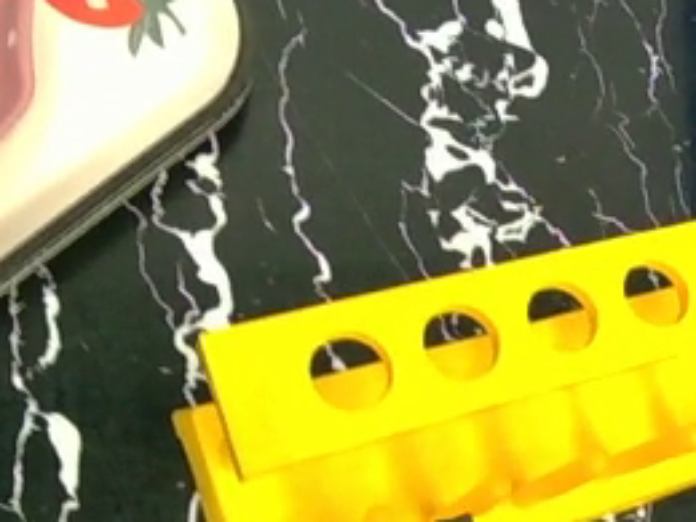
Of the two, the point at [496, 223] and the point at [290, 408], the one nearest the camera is the point at [290, 408].
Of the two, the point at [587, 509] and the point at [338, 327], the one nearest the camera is the point at [338, 327].
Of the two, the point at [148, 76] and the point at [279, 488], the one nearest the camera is the point at [279, 488].
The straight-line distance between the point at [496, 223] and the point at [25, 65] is seventeen centimetres.
